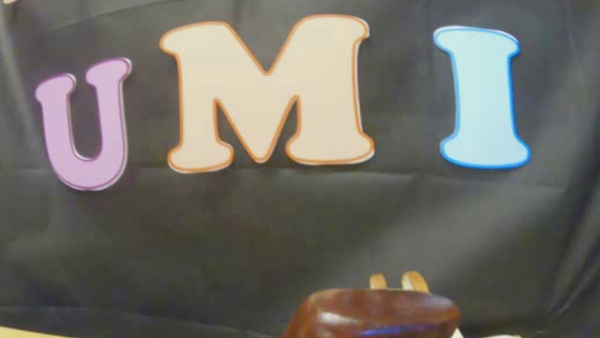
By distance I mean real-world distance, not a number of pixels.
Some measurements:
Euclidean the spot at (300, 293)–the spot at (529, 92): 65.9 cm.
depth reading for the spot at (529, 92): 62.3 cm.
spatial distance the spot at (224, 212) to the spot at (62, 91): 48.6 cm.
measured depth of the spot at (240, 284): 69.6 cm.
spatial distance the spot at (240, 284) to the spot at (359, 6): 67.8 cm.
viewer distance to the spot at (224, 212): 69.1 cm.
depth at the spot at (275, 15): 67.2 cm.
